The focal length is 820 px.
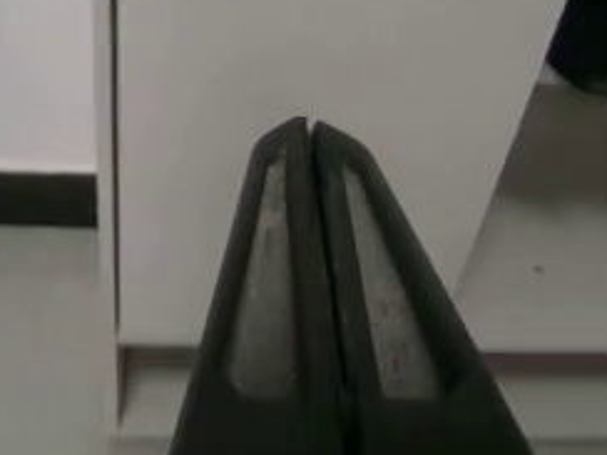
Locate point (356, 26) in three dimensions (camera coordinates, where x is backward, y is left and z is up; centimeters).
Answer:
(-43.9, -2.8, 10.9)

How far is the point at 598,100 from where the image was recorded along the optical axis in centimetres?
85.0

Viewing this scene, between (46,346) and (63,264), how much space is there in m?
0.100

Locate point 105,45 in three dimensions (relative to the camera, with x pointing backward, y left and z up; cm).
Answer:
(-41.4, 10.4, 9.5)

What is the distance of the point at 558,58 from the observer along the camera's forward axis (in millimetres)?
572

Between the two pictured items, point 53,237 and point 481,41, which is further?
point 53,237

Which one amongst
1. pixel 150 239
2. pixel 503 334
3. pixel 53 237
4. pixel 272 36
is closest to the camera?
pixel 272 36

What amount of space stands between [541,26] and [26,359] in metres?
0.550

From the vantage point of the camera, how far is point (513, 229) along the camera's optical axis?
77.4 centimetres

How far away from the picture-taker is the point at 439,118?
49.5 centimetres

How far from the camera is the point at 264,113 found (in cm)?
46.9

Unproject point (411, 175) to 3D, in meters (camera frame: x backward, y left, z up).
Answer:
(-0.523, -0.067, 0.034)

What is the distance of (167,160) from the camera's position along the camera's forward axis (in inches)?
18.89

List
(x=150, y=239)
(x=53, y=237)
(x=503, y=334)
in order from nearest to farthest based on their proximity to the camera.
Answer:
(x=150, y=239)
(x=503, y=334)
(x=53, y=237)

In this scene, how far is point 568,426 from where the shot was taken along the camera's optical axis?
31.37 inches

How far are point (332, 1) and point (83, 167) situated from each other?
0.474 meters

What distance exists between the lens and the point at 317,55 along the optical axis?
448 millimetres

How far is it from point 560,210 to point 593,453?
0.765 feet

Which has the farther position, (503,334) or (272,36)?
(503,334)

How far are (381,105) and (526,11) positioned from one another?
94mm

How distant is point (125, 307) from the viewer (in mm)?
567

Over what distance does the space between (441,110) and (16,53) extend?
0.435 meters
